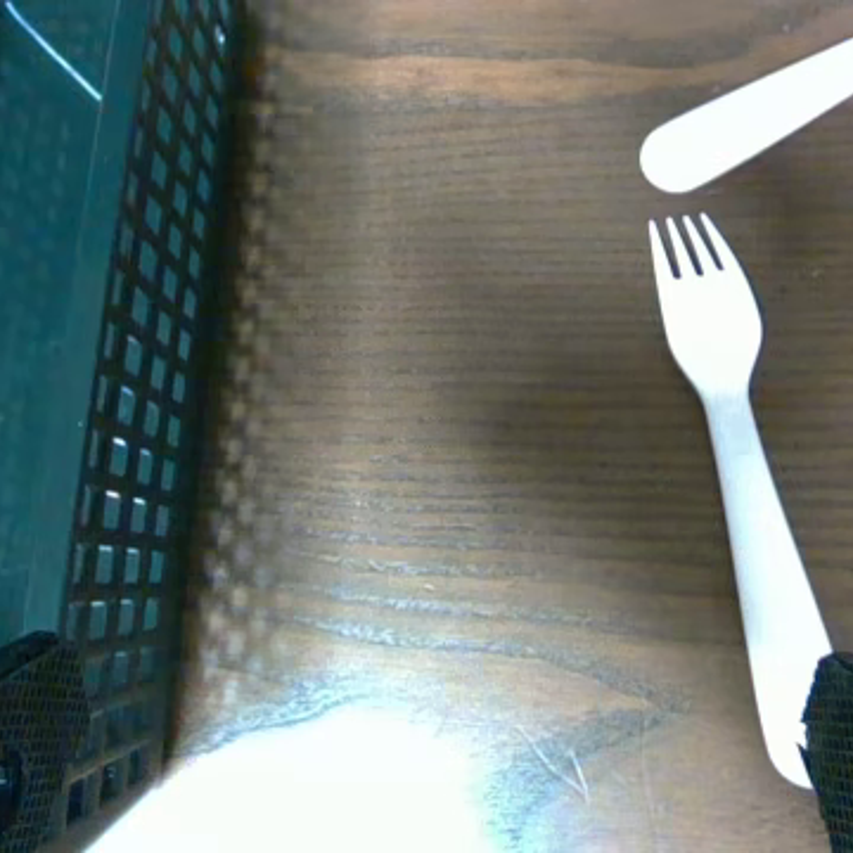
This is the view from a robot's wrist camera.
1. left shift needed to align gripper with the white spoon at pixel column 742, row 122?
No.
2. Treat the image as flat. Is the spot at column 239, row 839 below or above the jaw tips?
Below.
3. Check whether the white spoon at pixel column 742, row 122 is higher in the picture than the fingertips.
Yes.
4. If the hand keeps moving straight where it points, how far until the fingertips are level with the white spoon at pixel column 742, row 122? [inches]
7.0 in.
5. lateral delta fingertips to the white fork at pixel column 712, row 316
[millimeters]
Right: 75 mm.
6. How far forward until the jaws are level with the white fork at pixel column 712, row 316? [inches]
5.3 in.
